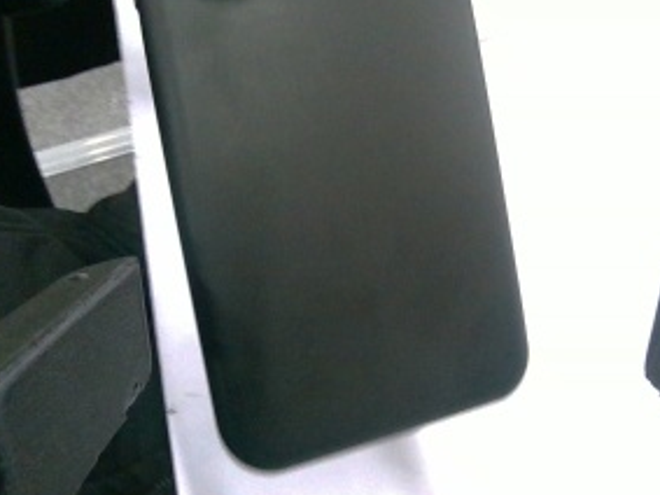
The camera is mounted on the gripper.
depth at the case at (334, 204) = 95 millimetres
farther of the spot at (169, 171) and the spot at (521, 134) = The spot at (521, 134)
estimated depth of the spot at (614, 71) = 297 millimetres
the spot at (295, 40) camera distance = 95 millimetres
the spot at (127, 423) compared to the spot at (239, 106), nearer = The spot at (239, 106)
